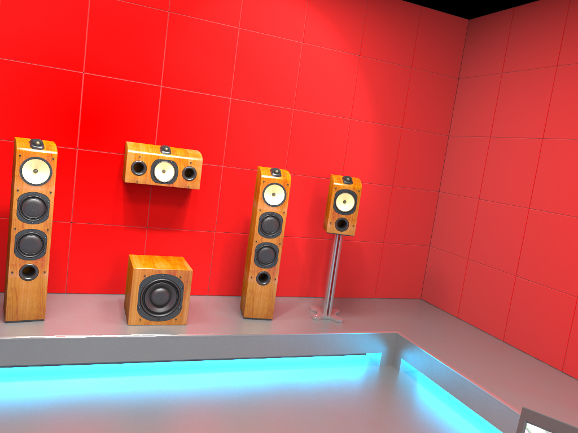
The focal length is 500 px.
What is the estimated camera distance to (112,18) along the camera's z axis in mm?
3281

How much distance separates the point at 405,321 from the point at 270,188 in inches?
60.3

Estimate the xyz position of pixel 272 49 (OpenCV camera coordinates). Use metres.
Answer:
(-0.12, -1.24, 3.71)

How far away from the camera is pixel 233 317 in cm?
343

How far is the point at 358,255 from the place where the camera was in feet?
14.1

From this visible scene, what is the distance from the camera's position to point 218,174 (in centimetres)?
372

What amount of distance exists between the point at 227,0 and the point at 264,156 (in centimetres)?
113

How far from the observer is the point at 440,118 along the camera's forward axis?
437cm

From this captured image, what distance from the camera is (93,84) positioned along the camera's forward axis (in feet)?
10.8

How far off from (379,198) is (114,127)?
2187mm

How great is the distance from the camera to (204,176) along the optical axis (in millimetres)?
3681

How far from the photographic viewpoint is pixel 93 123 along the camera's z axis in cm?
335

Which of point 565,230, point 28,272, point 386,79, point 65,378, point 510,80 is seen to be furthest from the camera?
point 386,79

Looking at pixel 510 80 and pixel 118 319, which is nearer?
pixel 118 319

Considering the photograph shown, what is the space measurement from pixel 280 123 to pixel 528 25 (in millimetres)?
1973

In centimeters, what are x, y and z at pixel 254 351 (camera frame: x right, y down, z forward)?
(-22, 86, 319)

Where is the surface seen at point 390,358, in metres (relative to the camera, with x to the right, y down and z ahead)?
(0.73, 1.03, 3.60)

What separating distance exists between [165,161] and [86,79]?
742 mm

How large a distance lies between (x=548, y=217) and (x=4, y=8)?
3756mm

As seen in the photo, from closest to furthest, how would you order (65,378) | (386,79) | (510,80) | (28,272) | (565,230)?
(65,378) → (28,272) → (565,230) → (510,80) → (386,79)

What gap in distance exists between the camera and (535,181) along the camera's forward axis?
3.55 meters

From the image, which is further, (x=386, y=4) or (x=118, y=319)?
(x=386, y=4)

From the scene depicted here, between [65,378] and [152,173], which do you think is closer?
[65,378]
